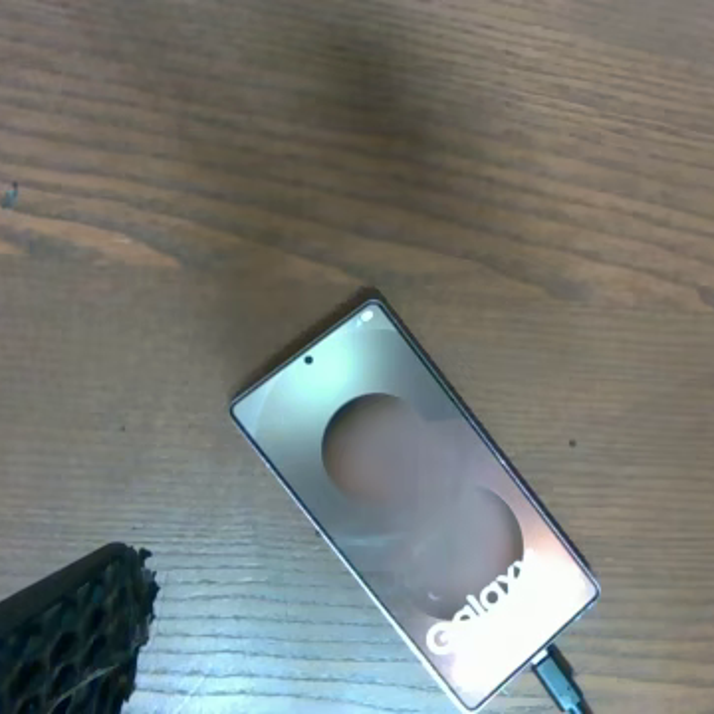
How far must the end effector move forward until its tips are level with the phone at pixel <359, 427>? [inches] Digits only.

6.3

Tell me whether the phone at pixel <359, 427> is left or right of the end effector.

left

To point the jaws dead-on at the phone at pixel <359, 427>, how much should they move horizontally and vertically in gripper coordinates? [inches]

1.4 to the left; 2.9 down

